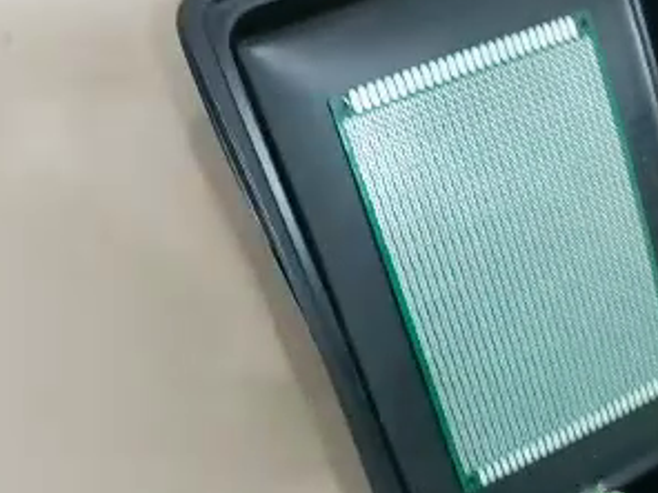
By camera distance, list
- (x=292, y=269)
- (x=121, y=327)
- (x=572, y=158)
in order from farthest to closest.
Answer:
(x=572, y=158)
(x=121, y=327)
(x=292, y=269)

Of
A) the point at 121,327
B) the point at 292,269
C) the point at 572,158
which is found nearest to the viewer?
the point at 292,269

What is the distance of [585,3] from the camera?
0.210 meters

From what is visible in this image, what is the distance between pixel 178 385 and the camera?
0.667 feet

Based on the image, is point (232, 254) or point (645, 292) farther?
point (645, 292)

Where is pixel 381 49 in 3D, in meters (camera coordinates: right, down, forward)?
(0.013, -0.050, 0.201)

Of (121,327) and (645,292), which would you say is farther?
(645,292)

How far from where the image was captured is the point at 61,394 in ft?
0.644

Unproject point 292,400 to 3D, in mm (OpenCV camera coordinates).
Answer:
(-10, 41, 211)

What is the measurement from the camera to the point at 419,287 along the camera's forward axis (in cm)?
21.2

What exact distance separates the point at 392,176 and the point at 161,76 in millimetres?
64

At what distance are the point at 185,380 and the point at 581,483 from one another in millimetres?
126

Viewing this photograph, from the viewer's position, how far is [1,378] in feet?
0.631

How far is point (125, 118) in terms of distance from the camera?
19.0 cm

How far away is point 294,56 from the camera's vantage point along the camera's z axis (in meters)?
0.195

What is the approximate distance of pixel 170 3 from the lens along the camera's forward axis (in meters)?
0.189

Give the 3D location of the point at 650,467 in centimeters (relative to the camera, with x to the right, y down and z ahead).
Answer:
(10.3, 7.1, 23.8)

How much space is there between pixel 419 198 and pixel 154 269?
70 millimetres

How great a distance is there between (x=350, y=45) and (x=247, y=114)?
4.5 cm

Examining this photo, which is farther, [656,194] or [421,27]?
[656,194]

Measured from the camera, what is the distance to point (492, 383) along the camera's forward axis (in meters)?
0.222

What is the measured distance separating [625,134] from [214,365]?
0.432ft

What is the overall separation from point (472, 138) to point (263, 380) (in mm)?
84
